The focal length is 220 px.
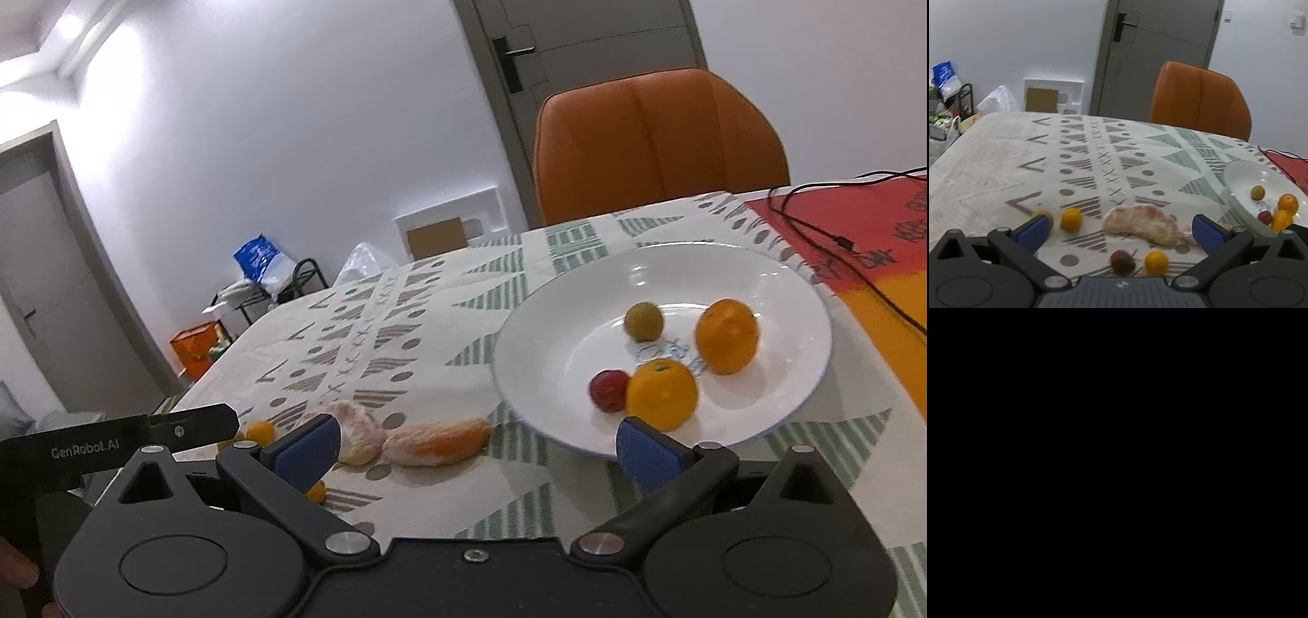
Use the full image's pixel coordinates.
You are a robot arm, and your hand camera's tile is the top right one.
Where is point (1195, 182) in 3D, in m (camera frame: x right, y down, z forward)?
(0.123, 0.045, 0.343)

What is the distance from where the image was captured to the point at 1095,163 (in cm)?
34.2

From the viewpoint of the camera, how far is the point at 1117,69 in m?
1.59

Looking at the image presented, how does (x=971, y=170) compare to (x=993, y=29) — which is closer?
(x=971, y=170)

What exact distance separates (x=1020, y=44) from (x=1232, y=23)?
5.124 ft

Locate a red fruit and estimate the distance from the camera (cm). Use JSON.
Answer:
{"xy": [1122, 262], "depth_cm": 19.2}

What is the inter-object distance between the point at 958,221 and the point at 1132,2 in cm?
166.3

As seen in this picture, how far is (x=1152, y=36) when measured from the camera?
148.8 cm

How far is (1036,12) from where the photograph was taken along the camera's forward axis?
1.29 meters

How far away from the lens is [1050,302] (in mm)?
48

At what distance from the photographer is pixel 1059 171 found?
0.30 metres

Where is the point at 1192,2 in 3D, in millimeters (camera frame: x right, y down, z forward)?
(562, -1176, 1367)

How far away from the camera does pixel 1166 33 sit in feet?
4.88

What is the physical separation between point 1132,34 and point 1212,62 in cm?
67.5

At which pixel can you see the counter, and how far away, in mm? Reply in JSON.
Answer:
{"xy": [974, 167], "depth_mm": 275}

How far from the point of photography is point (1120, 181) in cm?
31.0

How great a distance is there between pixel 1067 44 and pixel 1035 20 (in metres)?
0.32

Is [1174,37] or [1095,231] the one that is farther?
[1174,37]

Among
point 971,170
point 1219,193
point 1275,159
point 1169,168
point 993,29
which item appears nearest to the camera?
point 971,170
